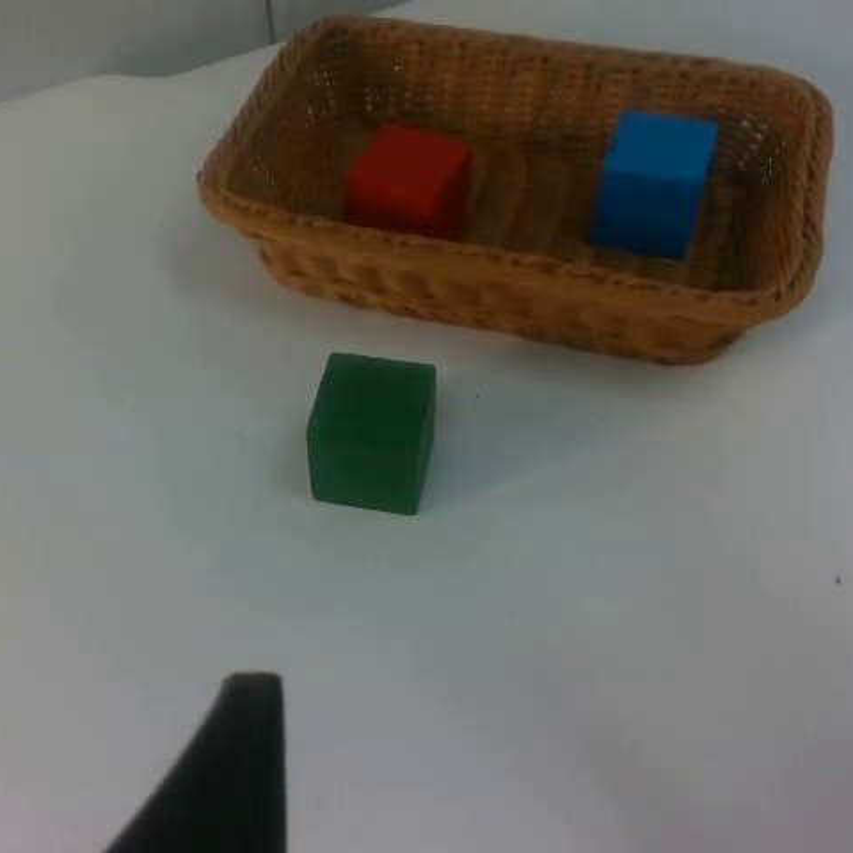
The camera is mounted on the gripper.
Can you estimate how long the basket is?
Probably 295 mm.

how far away is the basket from the camera in this shot
Roughly 518 mm.

